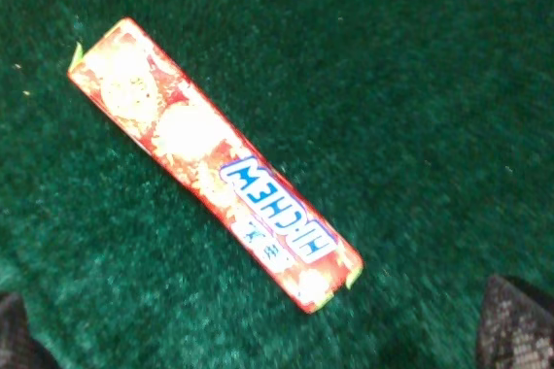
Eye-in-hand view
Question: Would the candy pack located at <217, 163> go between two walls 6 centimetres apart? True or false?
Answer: true

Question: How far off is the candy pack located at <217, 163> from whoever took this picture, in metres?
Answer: 0.210 metres

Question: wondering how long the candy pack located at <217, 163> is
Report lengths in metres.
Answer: 0.125 metres

